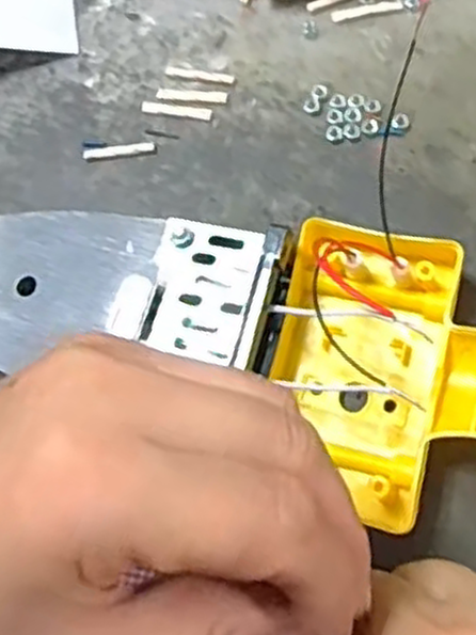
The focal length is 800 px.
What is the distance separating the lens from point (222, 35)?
1.143 ft

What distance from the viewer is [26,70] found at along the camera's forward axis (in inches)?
14.10

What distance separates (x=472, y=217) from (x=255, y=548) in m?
0.196

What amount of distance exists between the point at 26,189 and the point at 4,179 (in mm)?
10

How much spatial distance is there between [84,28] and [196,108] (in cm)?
6.9

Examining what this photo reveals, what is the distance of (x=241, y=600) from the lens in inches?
7.27

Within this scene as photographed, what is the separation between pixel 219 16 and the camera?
1.154 ft

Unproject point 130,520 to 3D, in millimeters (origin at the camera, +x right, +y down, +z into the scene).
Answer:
(-18, 34, 149)

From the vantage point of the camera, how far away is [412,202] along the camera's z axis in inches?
12.39

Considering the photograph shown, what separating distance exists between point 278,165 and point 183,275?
6.7 cm

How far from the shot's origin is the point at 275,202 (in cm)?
32.5

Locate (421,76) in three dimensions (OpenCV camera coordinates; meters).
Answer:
(0.079, -0.104, 0.331)

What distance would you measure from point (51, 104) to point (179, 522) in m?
0.249

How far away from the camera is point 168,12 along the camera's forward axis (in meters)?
0.356

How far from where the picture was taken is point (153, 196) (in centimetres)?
33.2

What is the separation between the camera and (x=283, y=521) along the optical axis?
15.8 cm

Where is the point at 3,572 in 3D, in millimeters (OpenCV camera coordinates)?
(-40, 43, 151)
